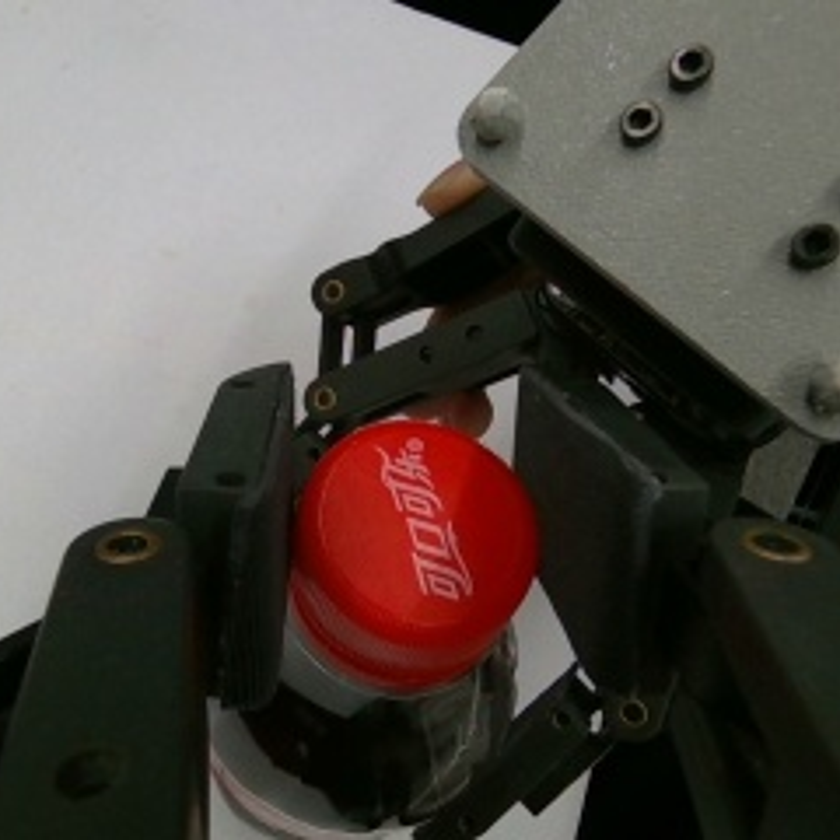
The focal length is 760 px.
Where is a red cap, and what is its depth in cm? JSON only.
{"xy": [418, 533], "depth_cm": 8.8}
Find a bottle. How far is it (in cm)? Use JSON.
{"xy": [341, 761], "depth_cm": 13.0}
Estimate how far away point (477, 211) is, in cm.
14.6
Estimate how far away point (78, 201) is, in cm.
33.9
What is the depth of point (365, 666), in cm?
9.2
